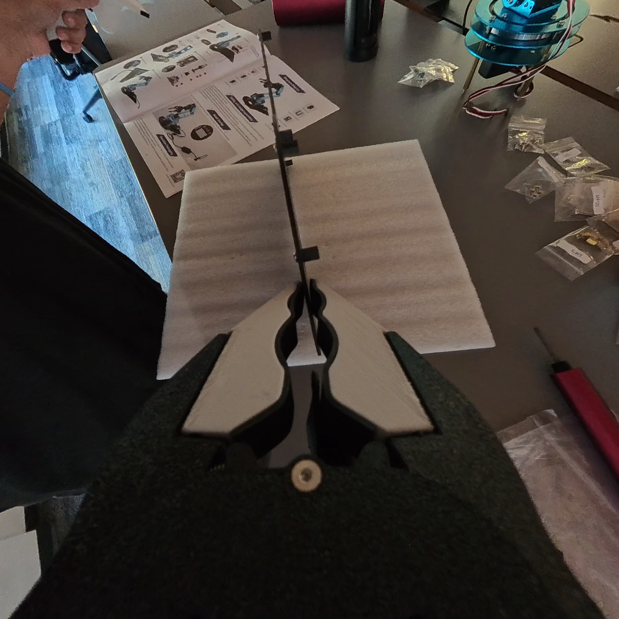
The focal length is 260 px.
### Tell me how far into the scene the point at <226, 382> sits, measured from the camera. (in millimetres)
Maybe 76 mm.

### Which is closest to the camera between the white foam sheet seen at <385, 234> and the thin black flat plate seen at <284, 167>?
Pretty sure it's the thin black flat plate.

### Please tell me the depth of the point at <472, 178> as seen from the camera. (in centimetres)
Roughly 30.9 cm from the viewpoint.

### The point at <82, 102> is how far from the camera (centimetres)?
Depth: 258.3 cm.

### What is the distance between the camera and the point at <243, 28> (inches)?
19.8 in, roughly.

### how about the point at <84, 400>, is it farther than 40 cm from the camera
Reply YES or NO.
NO

